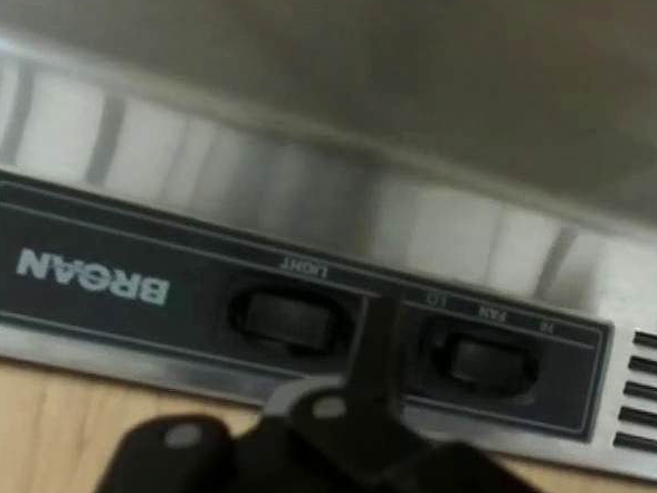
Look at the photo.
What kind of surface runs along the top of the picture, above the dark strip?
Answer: It is a shiny, silvery metal surface that looks like stainless steel.
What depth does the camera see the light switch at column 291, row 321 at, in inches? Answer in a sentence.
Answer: It's about 7.3 inches away.
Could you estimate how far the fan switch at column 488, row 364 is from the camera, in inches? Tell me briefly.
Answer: About 7.5 inches.
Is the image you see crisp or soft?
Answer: It is rather soft and blurry, especially your dark gripper at the bottom.
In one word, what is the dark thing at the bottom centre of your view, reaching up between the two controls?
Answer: Gripper
